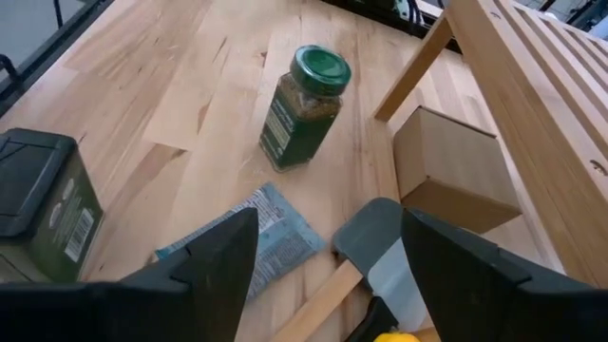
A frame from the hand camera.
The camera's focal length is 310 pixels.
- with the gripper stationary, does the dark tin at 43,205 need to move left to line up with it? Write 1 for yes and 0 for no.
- 0
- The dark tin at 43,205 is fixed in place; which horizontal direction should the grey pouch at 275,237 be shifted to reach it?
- Left
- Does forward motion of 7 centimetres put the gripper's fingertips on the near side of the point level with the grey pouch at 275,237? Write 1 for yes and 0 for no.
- 1
